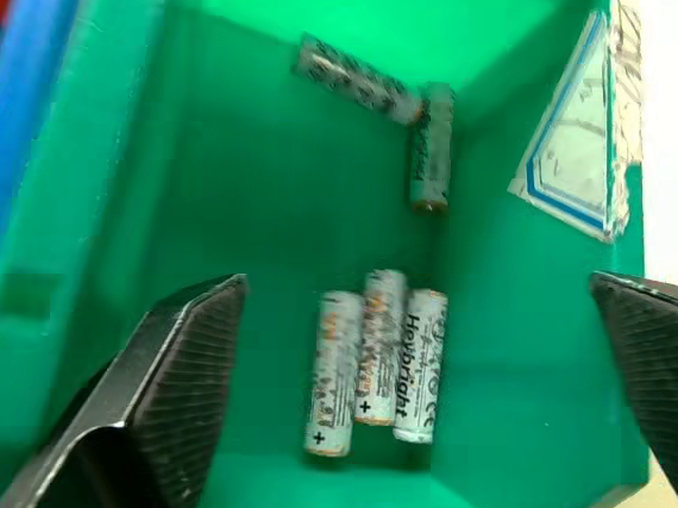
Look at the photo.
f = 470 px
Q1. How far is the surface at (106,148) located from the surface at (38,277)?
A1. Around 2.4 centimeters, point to point.

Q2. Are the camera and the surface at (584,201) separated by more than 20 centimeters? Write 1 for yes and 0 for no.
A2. 0

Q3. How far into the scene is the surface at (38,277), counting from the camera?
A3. 6.9 centimeters, roughly.

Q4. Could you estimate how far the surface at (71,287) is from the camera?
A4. Looks like 7.1 centimeters.

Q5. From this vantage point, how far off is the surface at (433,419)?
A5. The depth is 18.3 centimeters.

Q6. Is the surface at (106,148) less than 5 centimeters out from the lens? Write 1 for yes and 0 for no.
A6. 0

